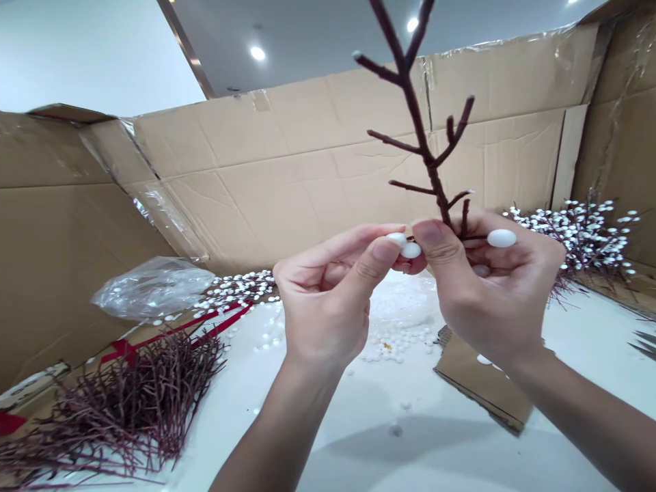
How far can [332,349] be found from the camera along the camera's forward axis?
11.4 centimetres

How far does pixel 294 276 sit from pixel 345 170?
521 millimetres

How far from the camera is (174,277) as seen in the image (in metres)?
0.67

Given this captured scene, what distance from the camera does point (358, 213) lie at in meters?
0.62

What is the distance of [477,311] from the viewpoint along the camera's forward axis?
0.08 m

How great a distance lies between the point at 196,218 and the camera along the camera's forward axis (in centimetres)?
71.4

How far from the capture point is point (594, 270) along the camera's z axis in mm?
379

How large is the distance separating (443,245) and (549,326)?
0.40 m

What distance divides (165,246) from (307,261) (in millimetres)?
804

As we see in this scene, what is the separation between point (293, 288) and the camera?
0.419 feet

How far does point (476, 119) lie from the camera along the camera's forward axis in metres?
0.45

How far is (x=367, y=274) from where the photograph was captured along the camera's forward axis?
0.347ft

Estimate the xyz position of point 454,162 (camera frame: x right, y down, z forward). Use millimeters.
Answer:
(318, -284, 506)

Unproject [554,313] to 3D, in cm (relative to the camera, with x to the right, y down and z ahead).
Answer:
(38.8, 15.6, 31.7)

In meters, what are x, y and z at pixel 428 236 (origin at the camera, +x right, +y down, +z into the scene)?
(0.047, -0.006, 0.096)
